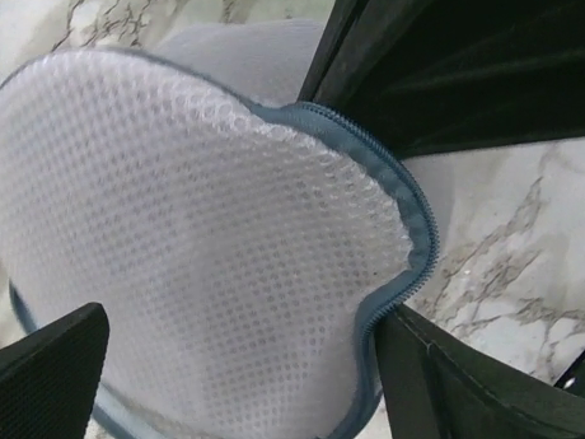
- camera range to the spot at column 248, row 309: 14.5 cm
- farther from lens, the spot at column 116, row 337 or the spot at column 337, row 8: the spot at column 116, row 337
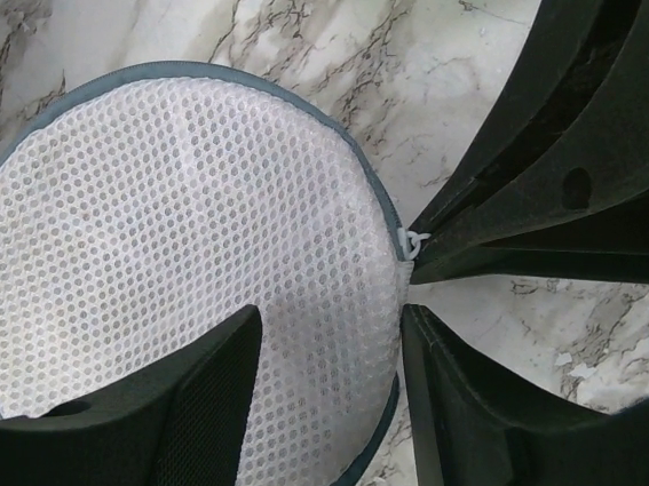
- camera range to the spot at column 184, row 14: 30.7 cm
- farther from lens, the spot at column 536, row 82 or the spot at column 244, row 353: the spot at column 244, row 353
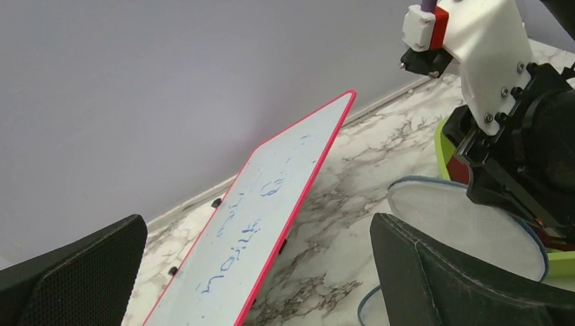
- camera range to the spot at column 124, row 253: 12.3 cm
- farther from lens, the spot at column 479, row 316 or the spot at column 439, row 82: the spot at column 439, row 82
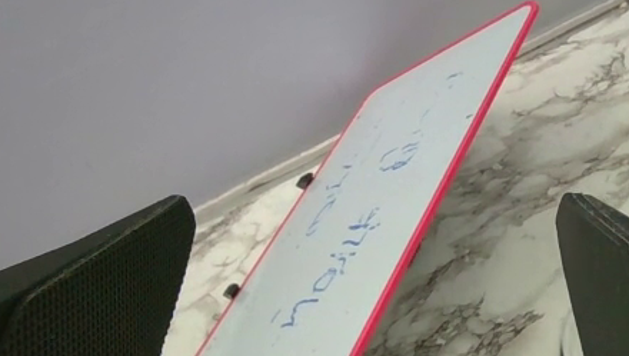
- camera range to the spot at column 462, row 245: 60.4 cm
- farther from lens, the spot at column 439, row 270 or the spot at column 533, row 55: the spot at column 533, row 55
